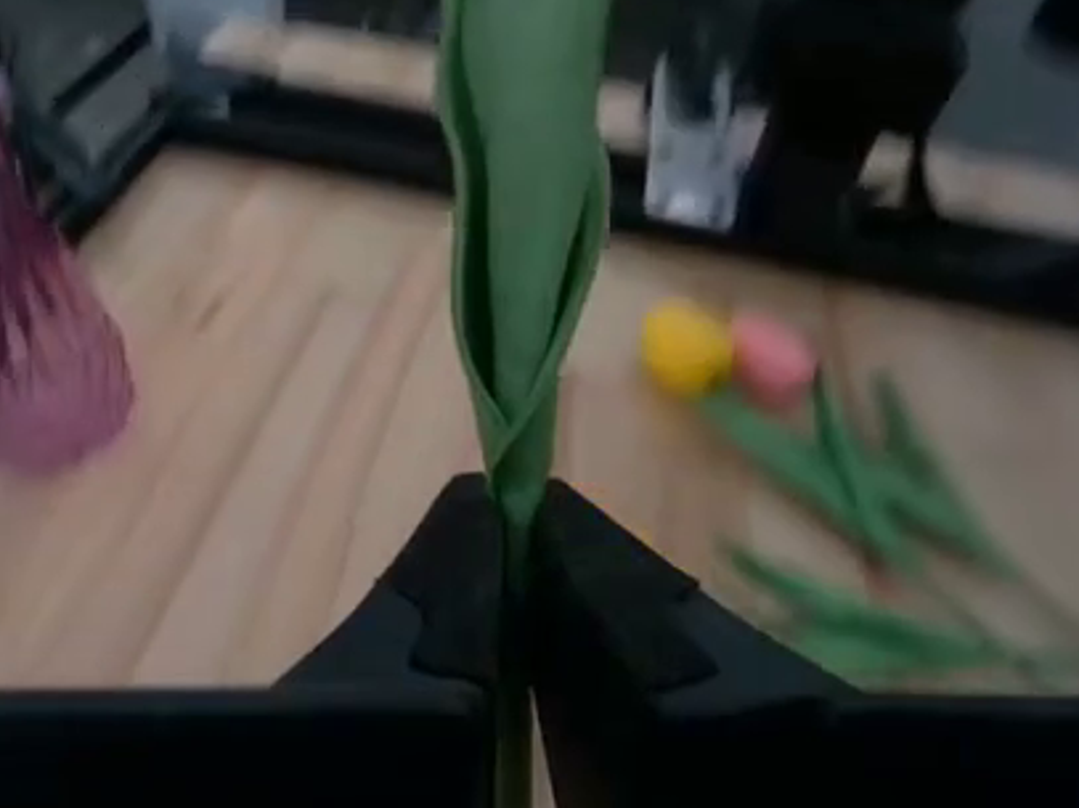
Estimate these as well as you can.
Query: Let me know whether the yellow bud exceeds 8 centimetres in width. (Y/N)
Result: N
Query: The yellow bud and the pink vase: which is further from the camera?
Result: yellow bud
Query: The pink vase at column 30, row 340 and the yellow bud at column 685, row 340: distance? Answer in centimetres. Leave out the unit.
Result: 26.5
